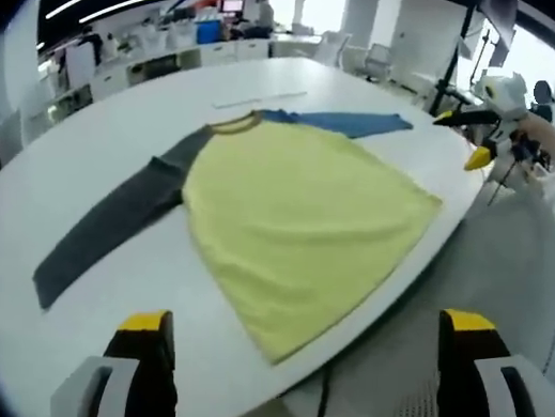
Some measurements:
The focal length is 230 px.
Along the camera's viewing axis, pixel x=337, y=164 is 392 mm out.
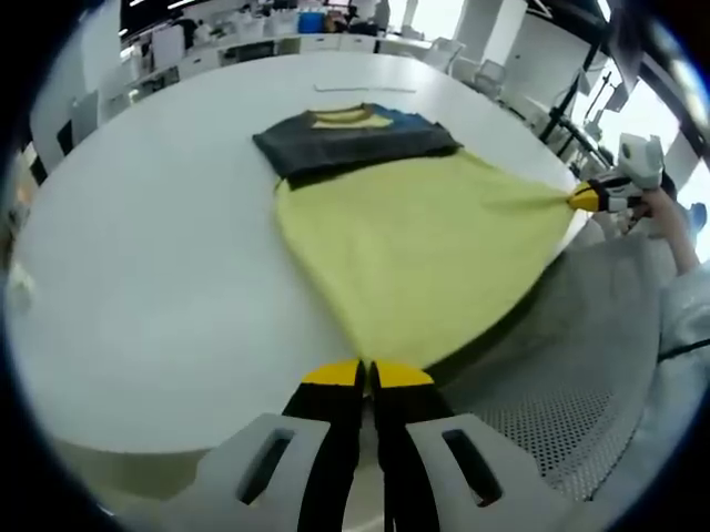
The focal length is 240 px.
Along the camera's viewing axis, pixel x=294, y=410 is 67 mm out.
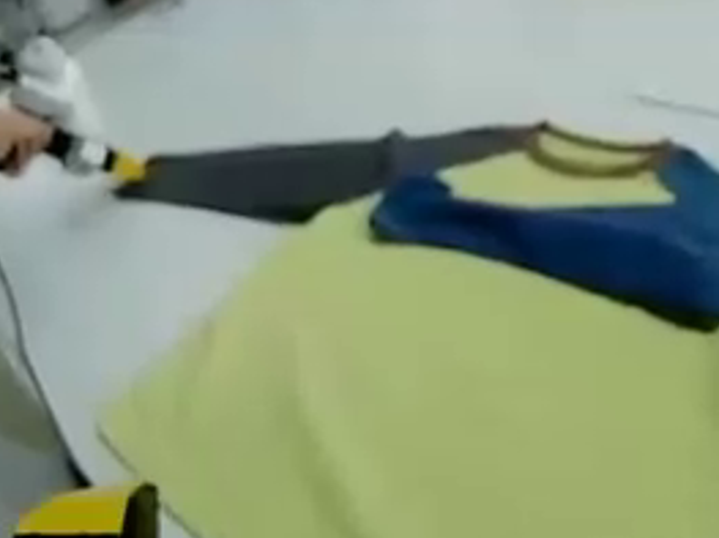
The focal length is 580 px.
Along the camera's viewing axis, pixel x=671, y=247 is 330 mm out.
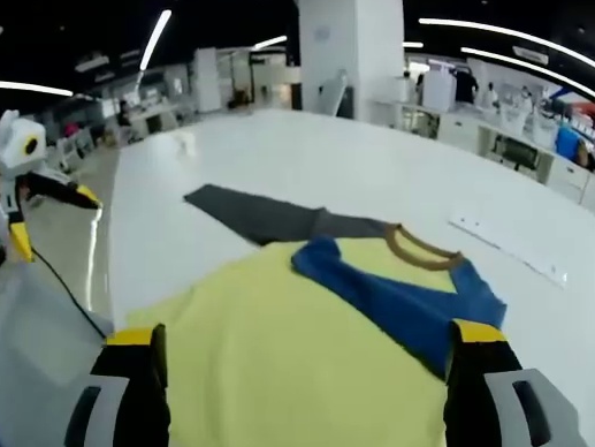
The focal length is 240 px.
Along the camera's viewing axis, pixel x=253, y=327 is 264 mm out.
